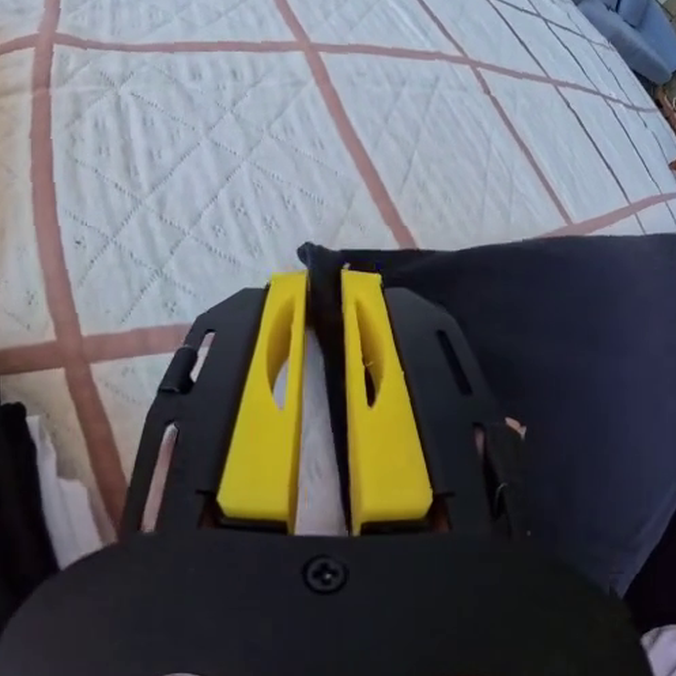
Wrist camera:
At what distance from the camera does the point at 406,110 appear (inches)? The point at 406,110 is at a depth of 10.3 inches.
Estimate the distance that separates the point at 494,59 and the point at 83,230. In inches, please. In the real scene, the point at 494,59 and the point at 83,230 are separated by 18.1 inches, point to point.
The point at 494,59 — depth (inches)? The distance from the camera to the point at 494,59 is 13.8 inches.
